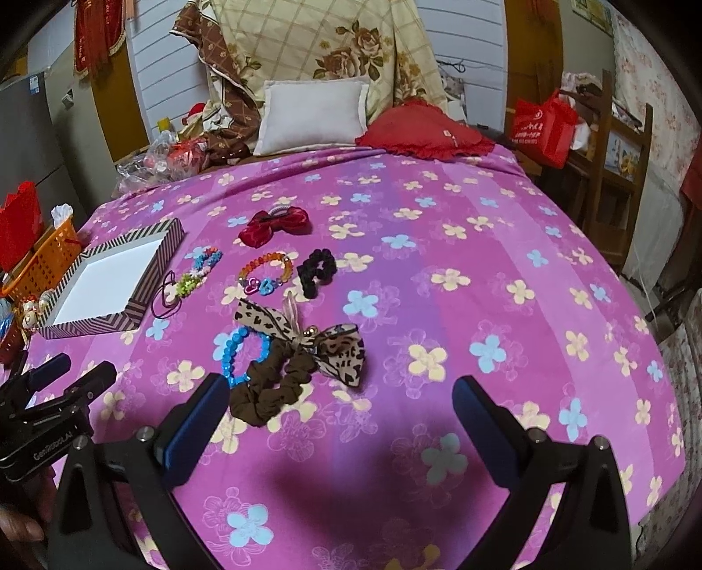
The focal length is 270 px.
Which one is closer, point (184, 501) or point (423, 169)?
point (184, 501)

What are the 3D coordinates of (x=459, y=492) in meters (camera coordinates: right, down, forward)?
(0.086, 0.138, 0.141)

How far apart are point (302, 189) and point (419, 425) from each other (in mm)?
462

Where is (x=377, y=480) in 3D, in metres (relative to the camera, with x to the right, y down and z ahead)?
(0.027, 0.128, 0.158)

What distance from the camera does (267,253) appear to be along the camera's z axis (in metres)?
0.340

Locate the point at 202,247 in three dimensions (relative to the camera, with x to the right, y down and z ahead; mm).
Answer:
(-222, -85, 390)

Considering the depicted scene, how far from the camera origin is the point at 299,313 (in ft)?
0.903

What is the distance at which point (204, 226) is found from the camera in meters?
0.444

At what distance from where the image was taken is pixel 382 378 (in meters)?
0.216

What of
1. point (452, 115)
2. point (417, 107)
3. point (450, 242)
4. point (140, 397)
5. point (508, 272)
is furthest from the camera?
point (452, 115)

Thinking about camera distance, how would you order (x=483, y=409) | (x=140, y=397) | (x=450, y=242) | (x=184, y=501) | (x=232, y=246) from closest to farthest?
(x=483, y=409) < (x=184, y=501) < (x=140, y=397) < (x=450, y=242) < (x=232, y=246)

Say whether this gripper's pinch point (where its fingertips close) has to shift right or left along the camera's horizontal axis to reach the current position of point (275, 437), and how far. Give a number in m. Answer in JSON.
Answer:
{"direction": "left", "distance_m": 0.051}

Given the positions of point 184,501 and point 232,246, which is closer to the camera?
point 184,501

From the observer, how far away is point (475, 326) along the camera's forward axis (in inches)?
9.45

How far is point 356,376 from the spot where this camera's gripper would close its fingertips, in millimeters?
60

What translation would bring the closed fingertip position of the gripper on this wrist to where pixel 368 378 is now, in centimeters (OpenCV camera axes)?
(2.4, 2.9, 8.8)

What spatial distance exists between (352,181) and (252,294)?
1.086 ft

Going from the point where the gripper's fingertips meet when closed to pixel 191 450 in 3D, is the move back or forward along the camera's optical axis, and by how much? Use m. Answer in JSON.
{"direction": "back", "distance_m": 0.059}

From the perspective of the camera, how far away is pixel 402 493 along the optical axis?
0.487 feet

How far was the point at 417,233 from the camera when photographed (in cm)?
35.5

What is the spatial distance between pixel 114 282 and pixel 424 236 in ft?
1.726

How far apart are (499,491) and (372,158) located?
2.246 ft

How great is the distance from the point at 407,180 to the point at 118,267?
60.1 centimetres

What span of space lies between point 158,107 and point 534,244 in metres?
1.574

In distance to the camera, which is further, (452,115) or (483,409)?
(452,115)

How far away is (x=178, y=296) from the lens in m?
0.310

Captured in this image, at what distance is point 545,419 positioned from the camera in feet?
0.530
